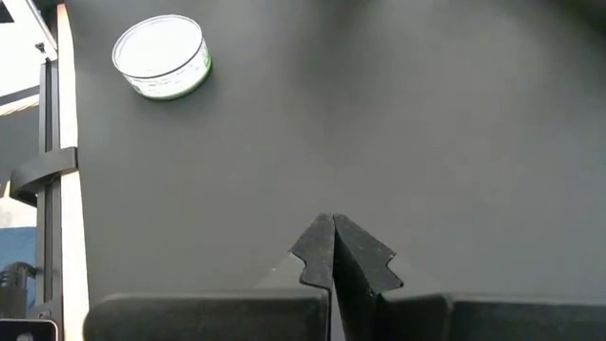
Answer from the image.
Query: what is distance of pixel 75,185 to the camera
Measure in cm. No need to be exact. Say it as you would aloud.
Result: Twenty-six centimetres
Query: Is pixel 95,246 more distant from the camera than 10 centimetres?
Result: Yes
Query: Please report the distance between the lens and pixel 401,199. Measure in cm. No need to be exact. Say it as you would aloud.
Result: Twenty-three centimetres
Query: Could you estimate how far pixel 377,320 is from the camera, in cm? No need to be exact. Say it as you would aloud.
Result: Six centimetres
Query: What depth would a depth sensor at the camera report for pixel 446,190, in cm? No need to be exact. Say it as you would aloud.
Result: Twenty-three centimetres
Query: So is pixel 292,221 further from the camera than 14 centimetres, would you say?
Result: Yes
